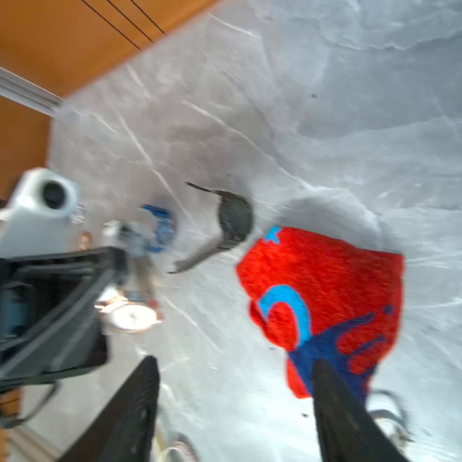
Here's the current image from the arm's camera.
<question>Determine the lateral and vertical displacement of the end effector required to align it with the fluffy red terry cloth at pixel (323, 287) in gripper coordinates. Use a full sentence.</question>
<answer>It's 6.8 cm to the right and 5.2 cm down in the gripper's frame.</answer>
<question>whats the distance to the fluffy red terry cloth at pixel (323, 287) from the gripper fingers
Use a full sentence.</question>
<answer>From the end effector fingertips to the fluffy red terry cloth at pixel (323, 287) it is 13.9 cm.</answer>
